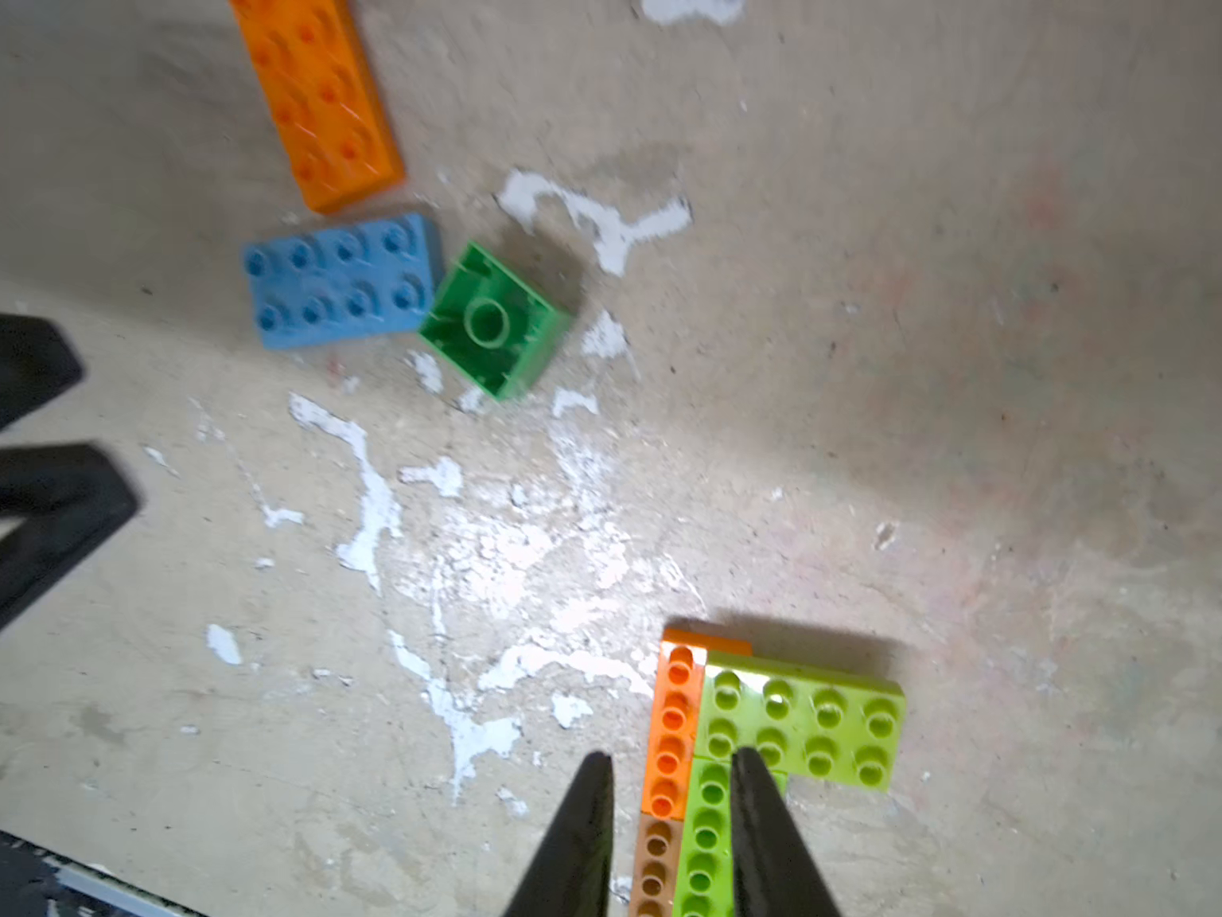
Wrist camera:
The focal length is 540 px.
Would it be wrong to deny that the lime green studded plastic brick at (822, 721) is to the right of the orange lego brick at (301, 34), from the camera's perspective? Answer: Yes
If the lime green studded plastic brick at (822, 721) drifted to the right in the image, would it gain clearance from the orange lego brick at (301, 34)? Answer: Yes
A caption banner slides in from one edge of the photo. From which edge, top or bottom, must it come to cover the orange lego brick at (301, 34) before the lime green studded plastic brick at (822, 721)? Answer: Top
